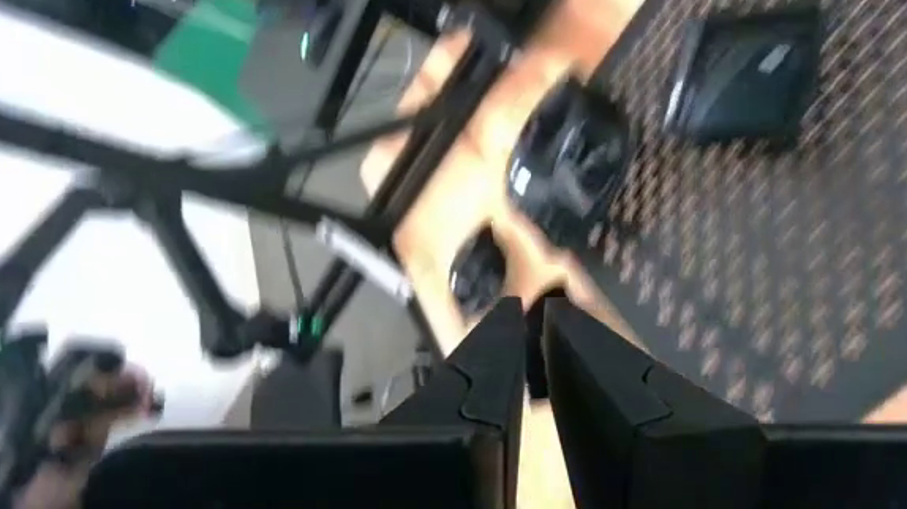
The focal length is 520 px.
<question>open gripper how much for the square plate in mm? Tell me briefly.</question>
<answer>Maybe 61mm.</answer>
